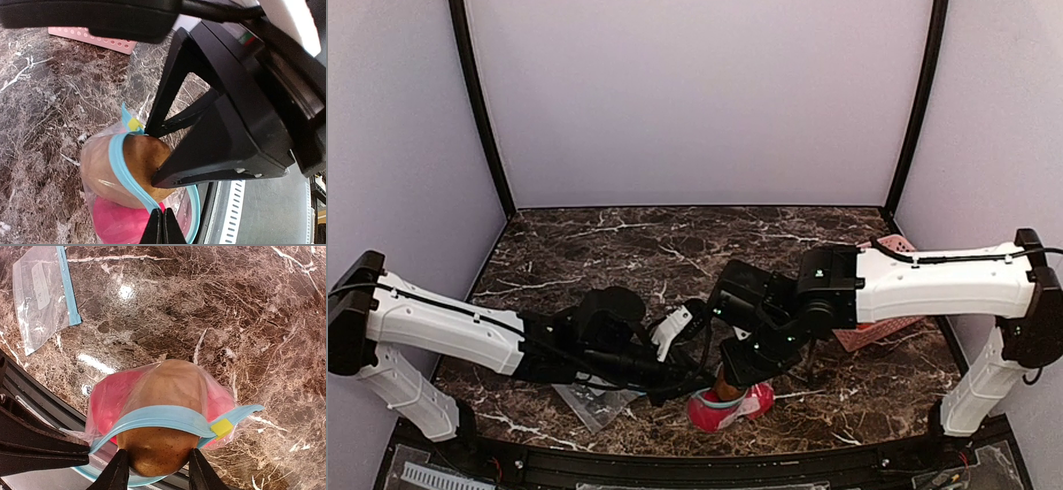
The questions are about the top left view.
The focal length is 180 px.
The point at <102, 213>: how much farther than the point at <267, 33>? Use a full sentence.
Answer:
The difference in camera distance, the point at <102, 213> minus the point at <267, 33>, is 88 millimeters.
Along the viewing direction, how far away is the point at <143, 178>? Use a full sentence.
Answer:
The point at <143, 178> lies at roughly 107 millimeters from the camera.
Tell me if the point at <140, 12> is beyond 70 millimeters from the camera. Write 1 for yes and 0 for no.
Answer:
0
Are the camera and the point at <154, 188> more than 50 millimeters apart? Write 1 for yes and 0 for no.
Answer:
1
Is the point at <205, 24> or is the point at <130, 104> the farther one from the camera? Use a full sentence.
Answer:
Between the point at <205, 24> and the point at <130, 104>, the greater distance from the camera belongs to the point at <130, 104>.
